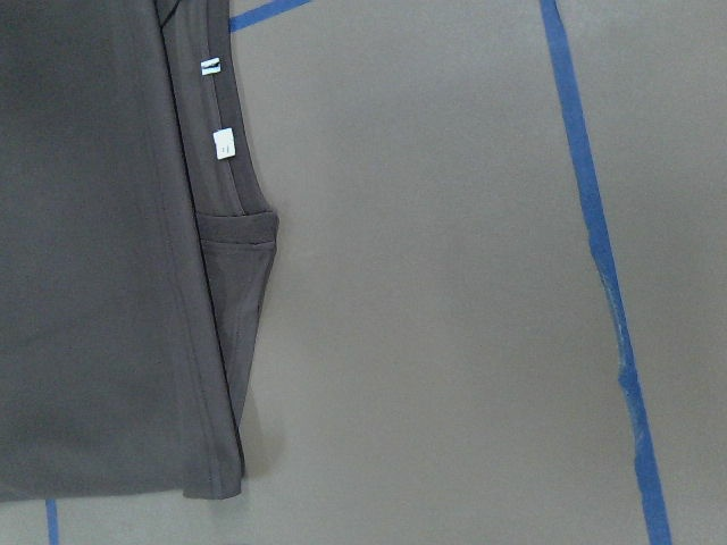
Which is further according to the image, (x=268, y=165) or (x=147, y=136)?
(x=147, y=136)

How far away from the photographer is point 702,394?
0.25 metres

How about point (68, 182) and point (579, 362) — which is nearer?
point (579, 362)

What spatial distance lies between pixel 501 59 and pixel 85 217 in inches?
11.60

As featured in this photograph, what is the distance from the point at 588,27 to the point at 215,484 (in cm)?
33.6

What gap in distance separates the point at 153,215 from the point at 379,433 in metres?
0.20

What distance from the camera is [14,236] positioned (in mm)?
389

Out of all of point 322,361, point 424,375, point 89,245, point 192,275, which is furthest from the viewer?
point 89,245

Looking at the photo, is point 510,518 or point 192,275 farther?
point 192,275

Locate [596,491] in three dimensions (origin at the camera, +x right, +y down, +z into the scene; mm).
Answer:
(116, 110, 262)

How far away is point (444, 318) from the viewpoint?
11.42 inches

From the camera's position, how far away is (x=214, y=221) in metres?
0.34

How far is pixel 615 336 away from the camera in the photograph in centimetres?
26.2

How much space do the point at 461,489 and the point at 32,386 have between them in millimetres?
306

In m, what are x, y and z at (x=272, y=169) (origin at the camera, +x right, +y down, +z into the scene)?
(-0.058, -0.063, 0.329)

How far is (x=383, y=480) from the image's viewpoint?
0.30 meters

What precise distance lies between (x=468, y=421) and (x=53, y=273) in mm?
303

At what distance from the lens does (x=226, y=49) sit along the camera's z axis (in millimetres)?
340

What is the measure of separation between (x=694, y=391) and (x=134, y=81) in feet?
1.26

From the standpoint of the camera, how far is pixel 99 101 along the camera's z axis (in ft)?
1.23

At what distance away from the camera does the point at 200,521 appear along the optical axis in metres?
0.34

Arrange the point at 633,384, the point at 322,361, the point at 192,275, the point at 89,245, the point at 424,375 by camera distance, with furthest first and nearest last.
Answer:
the point at 89,245
the point at 192,275
the point at 322,361
the point at 424,375
the point at 633,384

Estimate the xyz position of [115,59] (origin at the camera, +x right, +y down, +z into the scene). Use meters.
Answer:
(-0.176, -0.149, 0.370)
